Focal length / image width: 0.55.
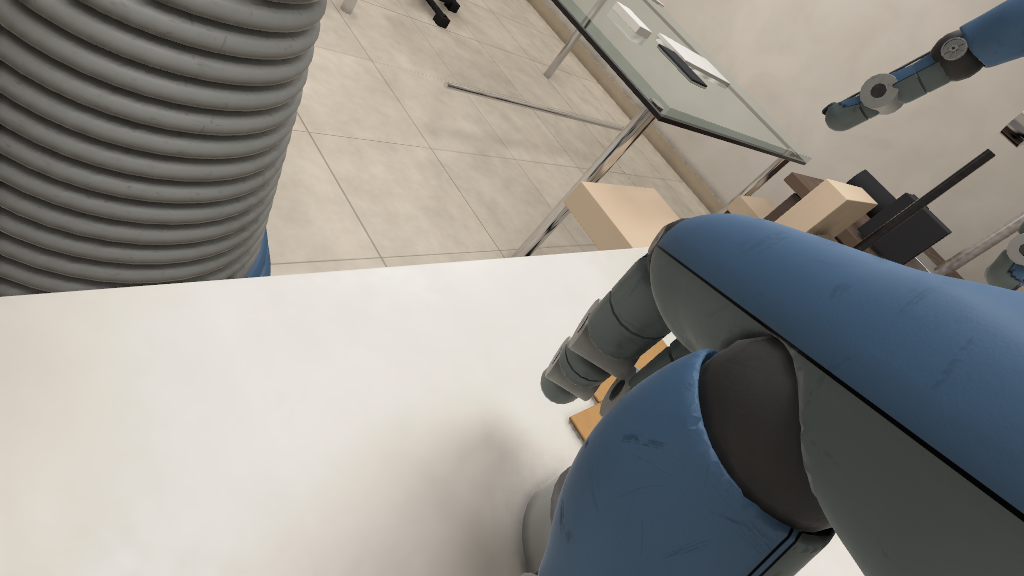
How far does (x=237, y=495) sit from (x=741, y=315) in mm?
220

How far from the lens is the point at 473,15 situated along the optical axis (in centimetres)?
349.3

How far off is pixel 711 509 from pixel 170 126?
70.3 cm

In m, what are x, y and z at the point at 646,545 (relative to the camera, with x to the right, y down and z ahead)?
(0.026, 0.051, 0.113)

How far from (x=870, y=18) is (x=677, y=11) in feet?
3.834

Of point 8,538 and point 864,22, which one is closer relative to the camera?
point 8,538

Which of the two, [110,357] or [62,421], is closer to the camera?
[62,421]

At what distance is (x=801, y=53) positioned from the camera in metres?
3.414

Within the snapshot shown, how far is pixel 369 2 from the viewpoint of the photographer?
2669 millimetres

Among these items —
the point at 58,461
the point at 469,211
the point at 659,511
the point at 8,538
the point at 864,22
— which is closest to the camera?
the point at 659,511

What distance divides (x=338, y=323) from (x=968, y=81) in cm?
373.2

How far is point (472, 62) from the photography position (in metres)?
2.966

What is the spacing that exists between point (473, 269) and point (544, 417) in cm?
13.0

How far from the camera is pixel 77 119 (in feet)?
1.948

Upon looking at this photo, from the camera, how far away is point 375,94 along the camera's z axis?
84.44 inches

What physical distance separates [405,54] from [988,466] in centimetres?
273.5

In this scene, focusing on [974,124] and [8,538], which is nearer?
[8,538]

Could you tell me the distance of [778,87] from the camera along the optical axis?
3510 mm

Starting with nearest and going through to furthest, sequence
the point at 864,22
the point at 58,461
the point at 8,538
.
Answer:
the point at 8,538 < the point at 58,461 < the point at 864,22

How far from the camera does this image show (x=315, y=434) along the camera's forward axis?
0.925 feet

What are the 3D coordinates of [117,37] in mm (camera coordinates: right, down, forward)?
(-383, -243, 557)

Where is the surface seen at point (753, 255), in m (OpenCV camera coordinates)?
(0.057, -0.008, 0.136)

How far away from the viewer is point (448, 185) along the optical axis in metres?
2.036
